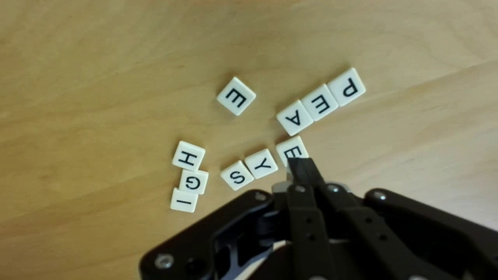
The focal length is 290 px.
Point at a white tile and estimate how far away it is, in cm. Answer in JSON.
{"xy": [346, 86], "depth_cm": 18.0}
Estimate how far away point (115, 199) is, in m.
0.218
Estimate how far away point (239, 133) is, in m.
0.197
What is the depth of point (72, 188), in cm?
21.1
